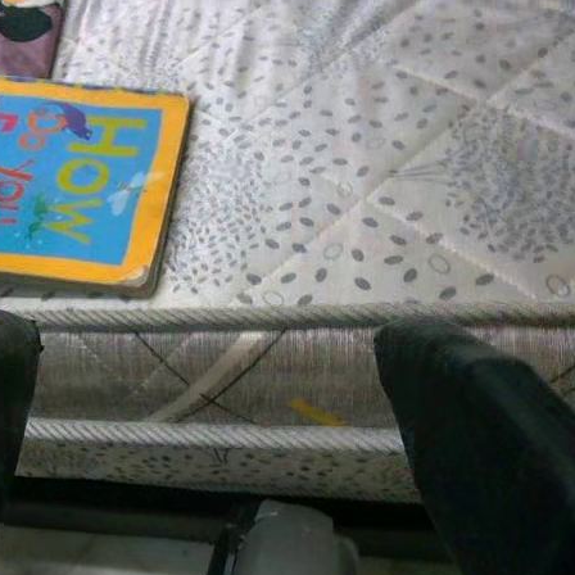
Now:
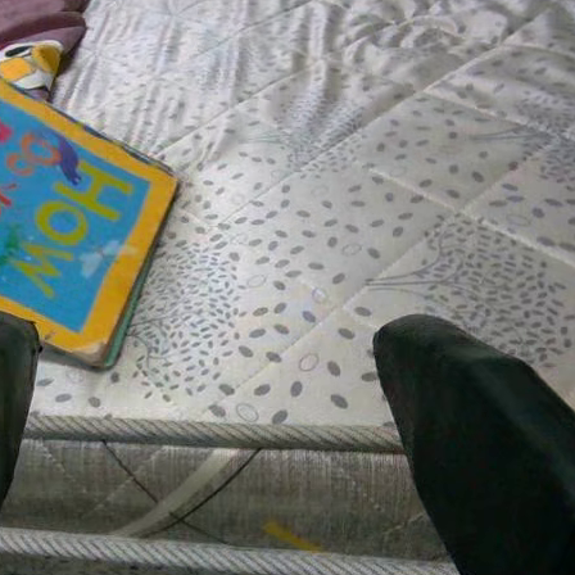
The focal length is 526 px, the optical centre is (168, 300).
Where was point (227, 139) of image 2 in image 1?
[246, 45]
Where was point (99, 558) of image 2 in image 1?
[135, 444]
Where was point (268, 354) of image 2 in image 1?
[294, 246]
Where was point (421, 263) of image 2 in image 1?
[445, 153]
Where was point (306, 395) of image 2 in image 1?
[330, 280]
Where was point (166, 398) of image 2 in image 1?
[194, 290]
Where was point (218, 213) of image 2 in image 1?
[241, 115]
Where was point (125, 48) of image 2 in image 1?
out of view
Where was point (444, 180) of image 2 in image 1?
[470, 71]
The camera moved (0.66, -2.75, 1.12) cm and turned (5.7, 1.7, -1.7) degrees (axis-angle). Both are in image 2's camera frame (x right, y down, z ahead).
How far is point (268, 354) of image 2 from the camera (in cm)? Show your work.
Same point in image 1: (294, 246)
Lens distortion: small
Corrected for the turn = (294, 246) rotated by (-5.7, -1.7, 1.7) degrees = (278, 302)
Parallax in y = 302 - 354 = -52 px
Pixels from centre = 302 - 300 = 2 px
Depth = (focal length * move down - pixels from centre * move ahead) / parallax = (526 * (-2.75) - 2 * 1.12) / (-52) = (-1446.5 - 2.24) / (-52) = -1448.74 / (-52) = 27.9 cm
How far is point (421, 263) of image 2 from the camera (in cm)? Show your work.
Same point in image 1: (445, 153)
Lens distortion: small
Corrected for the turn = (445, 153) rotated by (-5.7, -1.7, 1.7) degrees = (423, 217)
Parallax in y = 217 - 263 = -46 px
Pixels from centre = 217 - 300 = -83 px
Depth = (focal length * move down - pixels from centre * move ahead) / parallax = (526 * (-2.75) - (-83) * 1.12) / (-46) = (-1446.5 - (-92.96)) / (-46) = -1353.54 / (-46) = 29.4 cm
